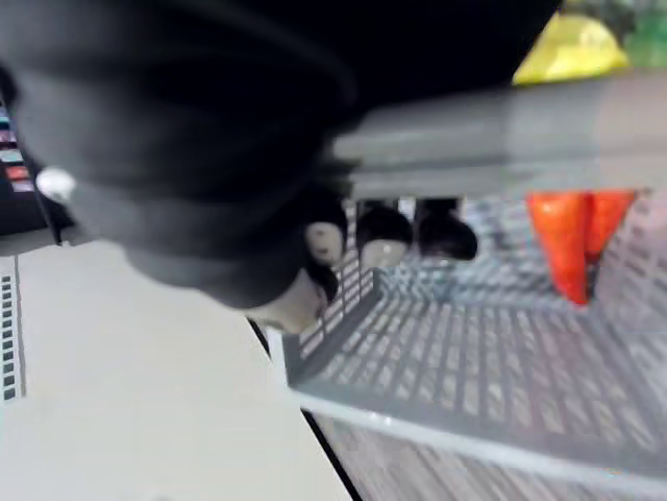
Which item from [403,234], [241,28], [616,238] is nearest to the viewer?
[241,28]

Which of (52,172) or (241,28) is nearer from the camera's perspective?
(241,28)

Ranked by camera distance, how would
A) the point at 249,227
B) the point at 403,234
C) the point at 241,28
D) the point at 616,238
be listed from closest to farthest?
the point at 241,28
the point at 249,227
the point at 403,234
the point at 616,238

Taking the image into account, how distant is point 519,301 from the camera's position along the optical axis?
33.0 cm

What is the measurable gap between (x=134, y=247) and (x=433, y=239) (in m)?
0.080

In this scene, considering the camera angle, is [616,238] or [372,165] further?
[616,238]

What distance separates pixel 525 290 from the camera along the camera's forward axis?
324 mm

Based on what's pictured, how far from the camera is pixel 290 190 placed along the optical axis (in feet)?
0.221

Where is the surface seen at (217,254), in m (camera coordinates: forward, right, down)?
(0.064, -0.022, -0.002)

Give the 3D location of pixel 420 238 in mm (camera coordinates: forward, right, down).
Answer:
(102, 31, -8)

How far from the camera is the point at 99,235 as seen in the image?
2.54 inches

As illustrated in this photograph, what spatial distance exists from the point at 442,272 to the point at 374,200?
0.935 feet

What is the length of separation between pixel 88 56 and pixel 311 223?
55 mm

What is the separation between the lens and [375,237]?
0.305 ft

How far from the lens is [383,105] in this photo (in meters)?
0.066

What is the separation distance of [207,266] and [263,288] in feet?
0.047

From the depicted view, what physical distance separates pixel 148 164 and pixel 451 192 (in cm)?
6.1

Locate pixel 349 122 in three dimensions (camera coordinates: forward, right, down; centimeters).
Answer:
(6.8, 0.5, -3.0)

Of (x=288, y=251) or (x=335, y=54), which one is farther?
(x=288, y=251)

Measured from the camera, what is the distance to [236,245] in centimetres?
6.4

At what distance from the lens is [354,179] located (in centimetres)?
7.7

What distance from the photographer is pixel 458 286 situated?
0.356 m

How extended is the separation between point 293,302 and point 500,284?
1.036 ft
